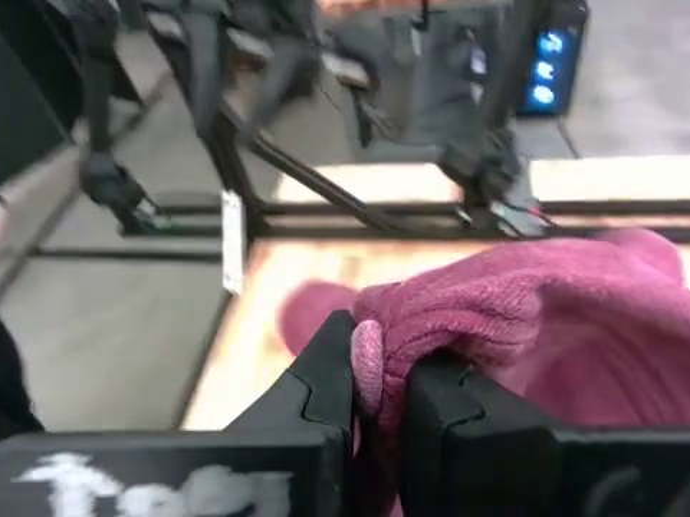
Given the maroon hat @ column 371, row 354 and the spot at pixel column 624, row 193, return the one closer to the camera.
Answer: maroon hat @ column 371, row 354
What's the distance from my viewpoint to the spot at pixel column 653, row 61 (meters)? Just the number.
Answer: 2.371
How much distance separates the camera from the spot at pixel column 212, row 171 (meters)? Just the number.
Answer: 2.380
